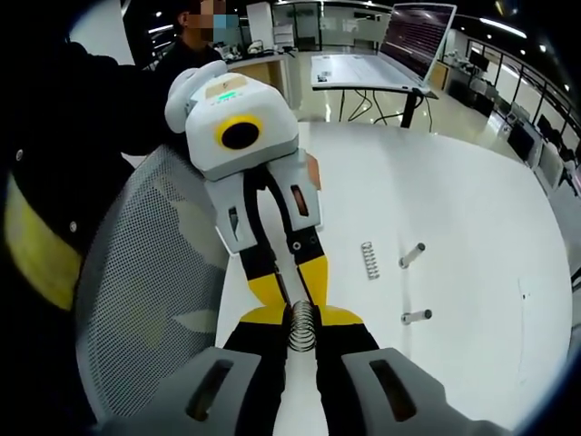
is the camera less than 500 centimeters away from the spot at pixel (300,94)
(Y/N)
Y
does the spot at pixel (218,222) exceed 9 centimeters in distance from the camera
(Y/N)
Y
Quick one: how much further out is the spot at pixel (366,242) than the spot at pixel (249,89) (centimeters)? Tell me briefly.
Estimated 17.8 centimeters.
Depth estimate for the spot at pixel (174,209), please. Measure in centimeters. Answer in a sentence.
The depth is 22.1 centimeters.
how far away is the spot at pixel (298,315) from the camera in this shot
Measure in centimeters. Tell me briefly.
About 11.3 centimeters.
